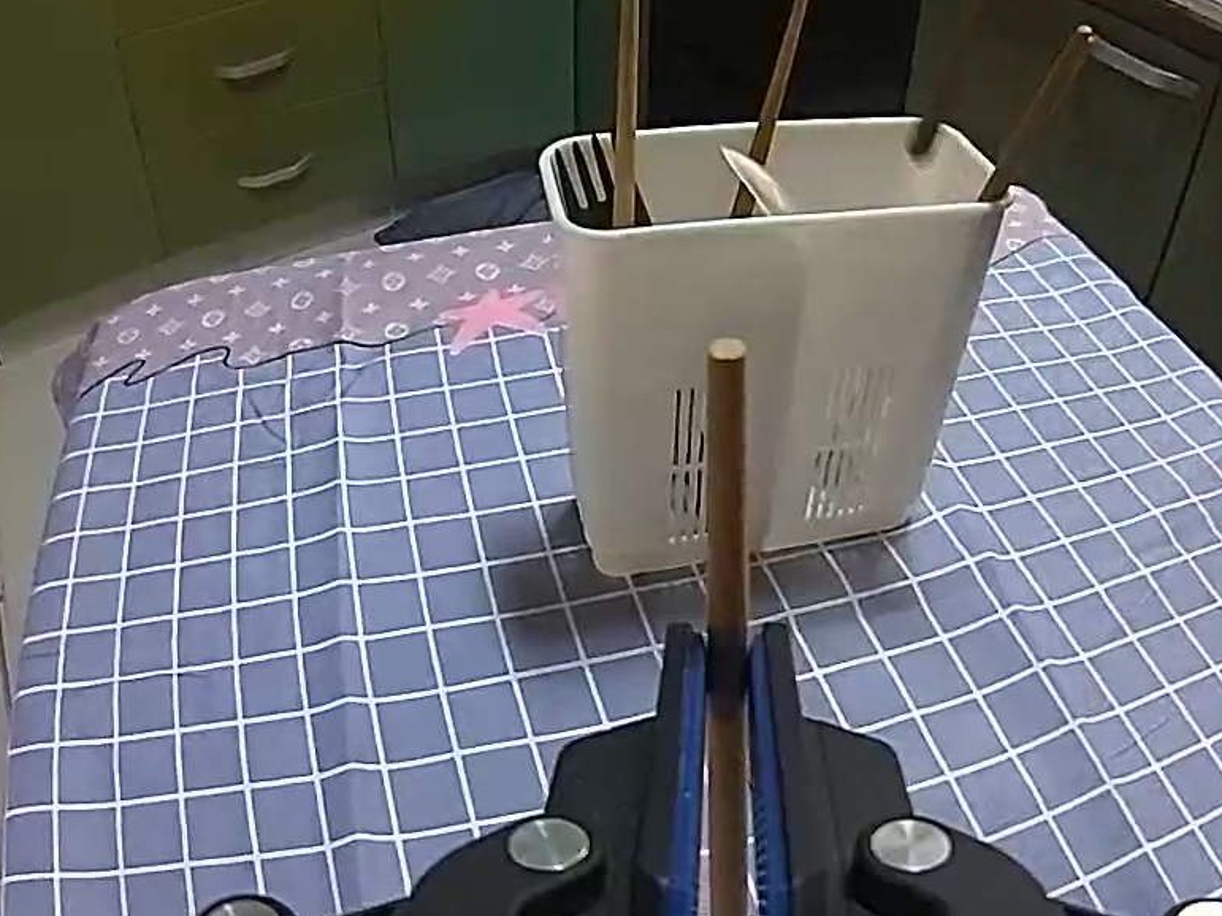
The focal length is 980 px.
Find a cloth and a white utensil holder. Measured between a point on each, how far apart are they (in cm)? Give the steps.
Cloth: pixel (319, 626), depth ≈ 34.5 cm
White utensil holder: pixel (848, 298), depth ≈ 30.1 cm
Gap across the image ≈ 22.6 cm
Depth gap = 34.5 - 30.1 = 4.4 cm
Straight-line distance = √(gap across the image² + depth gap²) = √(22.6² + 4.4²) = 23.0 cm
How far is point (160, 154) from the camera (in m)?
1.475
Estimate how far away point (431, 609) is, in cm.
35.6
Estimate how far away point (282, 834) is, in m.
0.281
